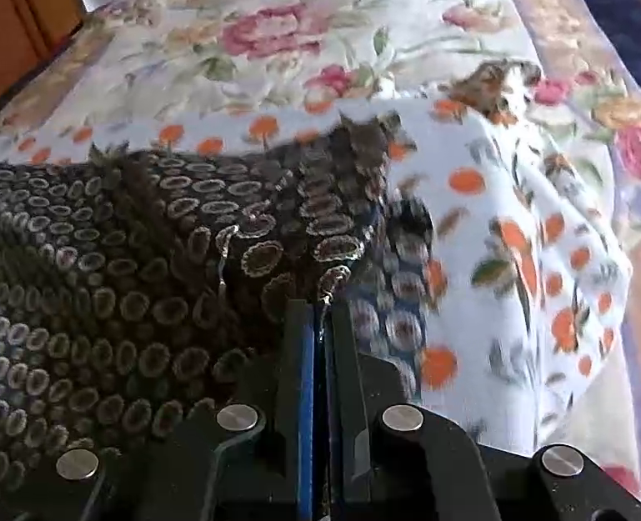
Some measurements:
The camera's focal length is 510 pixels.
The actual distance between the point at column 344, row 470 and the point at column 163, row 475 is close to 1.1in.
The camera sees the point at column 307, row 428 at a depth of 3.3in.
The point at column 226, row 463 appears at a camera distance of 3.0in.
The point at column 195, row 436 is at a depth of 3.1in.
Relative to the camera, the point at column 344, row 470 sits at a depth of 3.0in.
